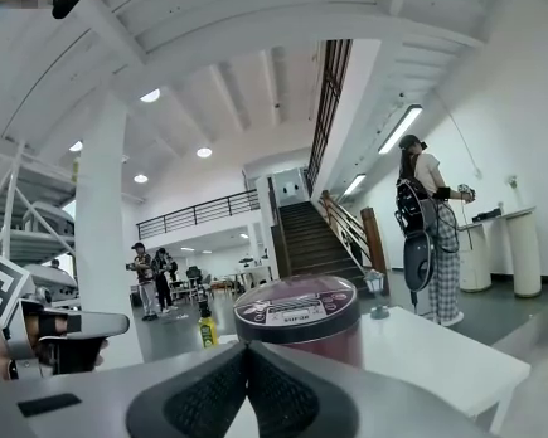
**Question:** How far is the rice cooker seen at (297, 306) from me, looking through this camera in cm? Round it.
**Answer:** 27 centimetres

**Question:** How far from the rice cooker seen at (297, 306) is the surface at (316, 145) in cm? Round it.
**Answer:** 520 centimetres

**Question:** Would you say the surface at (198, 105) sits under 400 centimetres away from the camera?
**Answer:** no

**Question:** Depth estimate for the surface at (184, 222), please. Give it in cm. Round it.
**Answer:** 723 centimetres

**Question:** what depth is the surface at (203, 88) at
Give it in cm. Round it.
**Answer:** 516 centimetres

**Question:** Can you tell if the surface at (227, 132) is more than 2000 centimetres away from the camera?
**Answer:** no

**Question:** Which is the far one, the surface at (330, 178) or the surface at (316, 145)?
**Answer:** the surface at (316, 145)

